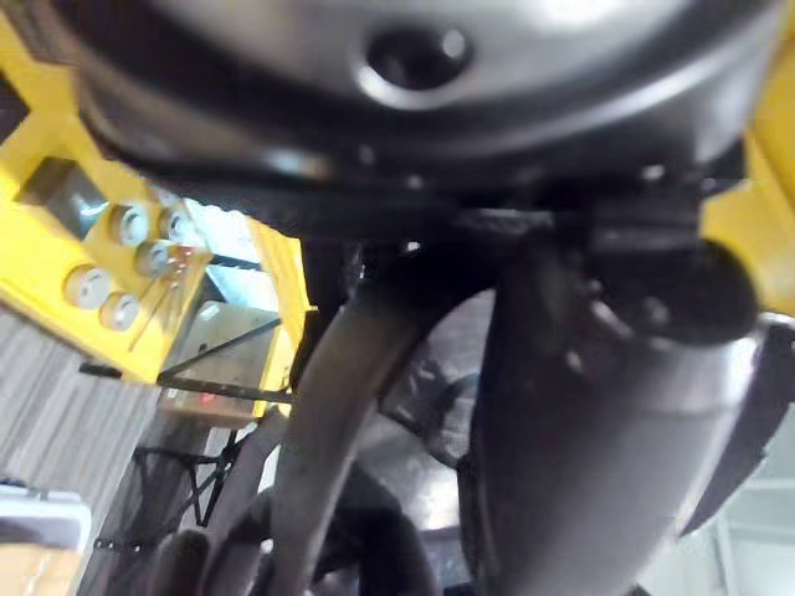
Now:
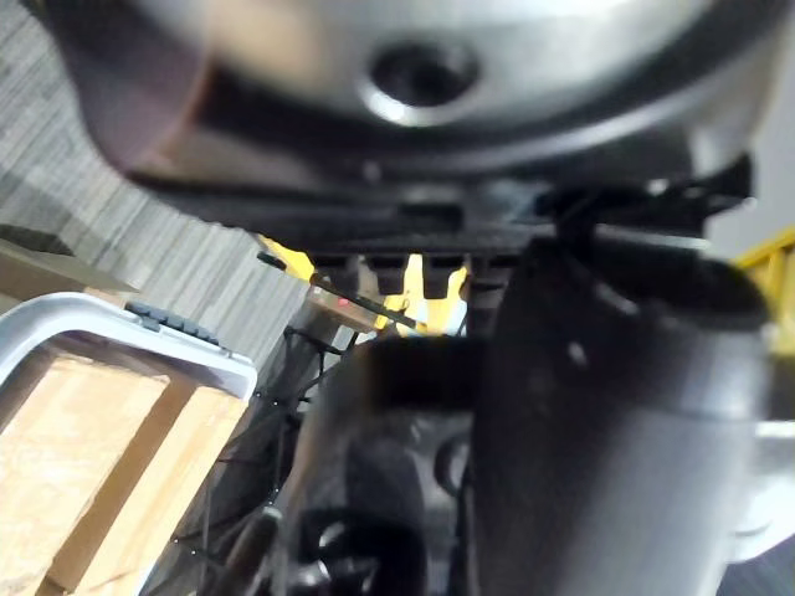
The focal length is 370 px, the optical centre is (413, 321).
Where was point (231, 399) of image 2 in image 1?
[55, 552]
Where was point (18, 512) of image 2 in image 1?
out of view
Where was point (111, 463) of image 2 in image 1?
out of view
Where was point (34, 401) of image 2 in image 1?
out of view
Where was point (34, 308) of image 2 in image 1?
out of view
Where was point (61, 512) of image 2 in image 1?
out of view
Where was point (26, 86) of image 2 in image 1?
out of view
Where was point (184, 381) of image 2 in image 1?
out of view
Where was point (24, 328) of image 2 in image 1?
out of view
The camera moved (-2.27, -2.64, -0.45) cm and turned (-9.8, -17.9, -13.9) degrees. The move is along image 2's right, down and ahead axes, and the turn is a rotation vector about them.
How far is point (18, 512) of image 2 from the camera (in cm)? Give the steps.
Match in image 1: out of view, so can't triangulate
Depth by eye ≈ 33.2 cm
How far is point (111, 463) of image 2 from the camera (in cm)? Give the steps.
Match in image 1: out of view, so can't triangulate
Depth by eye ≈ 41.2 cm
